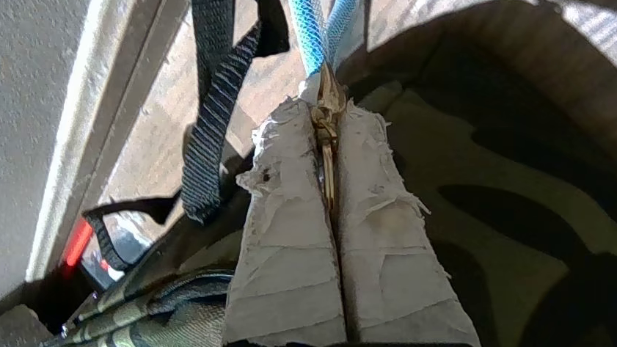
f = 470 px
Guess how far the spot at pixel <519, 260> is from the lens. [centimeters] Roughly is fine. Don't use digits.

sixteen centimetres

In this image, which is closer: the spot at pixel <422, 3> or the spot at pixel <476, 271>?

the spot at pixel <476, 271>

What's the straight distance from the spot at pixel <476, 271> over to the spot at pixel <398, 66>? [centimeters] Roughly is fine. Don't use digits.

thirteen centimetres

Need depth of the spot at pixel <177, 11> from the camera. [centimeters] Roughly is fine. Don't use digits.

thirty centimetres

